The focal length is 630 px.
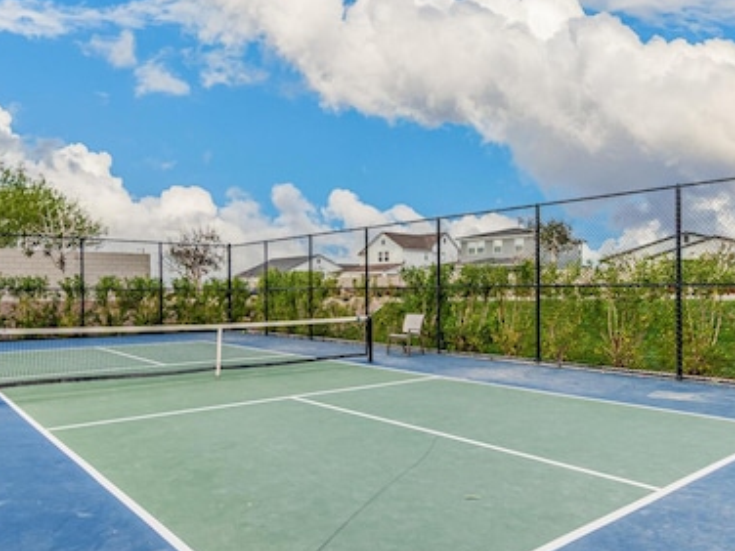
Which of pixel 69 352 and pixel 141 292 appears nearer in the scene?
pixel 69 352

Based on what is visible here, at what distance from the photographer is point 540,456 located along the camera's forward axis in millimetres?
5177

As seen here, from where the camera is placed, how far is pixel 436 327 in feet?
44.3

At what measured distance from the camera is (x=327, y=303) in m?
16.5

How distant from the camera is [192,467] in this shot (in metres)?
4.65

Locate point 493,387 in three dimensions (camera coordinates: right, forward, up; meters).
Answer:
(1.69, 8.75, -1.54)

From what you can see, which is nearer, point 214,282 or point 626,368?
point 626,368

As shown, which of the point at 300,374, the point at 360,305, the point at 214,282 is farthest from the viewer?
the point at 214,282

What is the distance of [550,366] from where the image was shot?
11.2 meters

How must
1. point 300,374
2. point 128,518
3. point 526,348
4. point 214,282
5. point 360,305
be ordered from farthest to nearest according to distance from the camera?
point 214,282 > point 360,305 > point 526,348 > point 300,374 > point 128,518

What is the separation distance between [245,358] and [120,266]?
1237 cm

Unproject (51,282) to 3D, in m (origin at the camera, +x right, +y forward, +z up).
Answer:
(-10.91, 21.09, -0.25)

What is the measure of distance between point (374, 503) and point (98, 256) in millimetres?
20874

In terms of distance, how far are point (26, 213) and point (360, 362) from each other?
1076 inches

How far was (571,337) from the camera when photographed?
37.2 ft

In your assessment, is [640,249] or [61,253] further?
[61,253]

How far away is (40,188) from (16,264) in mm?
14822

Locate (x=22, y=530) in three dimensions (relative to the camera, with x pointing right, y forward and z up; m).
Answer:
(-1.94, 3.38, -1.43)

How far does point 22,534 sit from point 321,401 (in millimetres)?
4452

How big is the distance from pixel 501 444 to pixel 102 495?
10.7 feet

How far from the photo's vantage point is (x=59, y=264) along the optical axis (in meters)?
21.7

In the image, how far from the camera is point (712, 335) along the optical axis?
979 centimetres

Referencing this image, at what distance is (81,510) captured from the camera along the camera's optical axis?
3.71 meters
